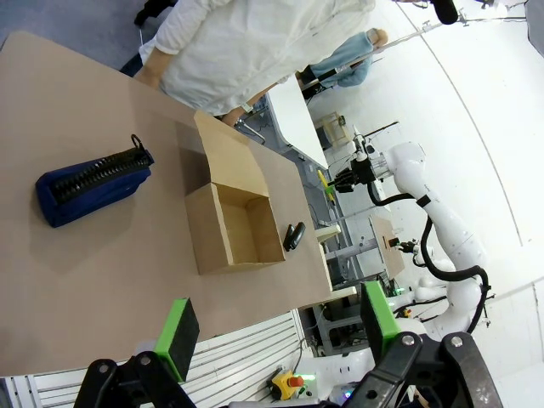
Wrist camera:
Depth-wise, the point at (515, 150) exceeds the point at (30, 99) by 2.85 meters.
Judging by eye, the point at (317, 114) is 4.89 meters from the camera.
Looking through the camera, the point at (454, 118) is about 3.73 meters away.
Measured from the camera, the point at (248, 309) is 0.74 meters away.
The point at (7, 237) sits 0.31 meters from the camera.
The distance from the camera to the point at (480, 127) is 3.52 meters.
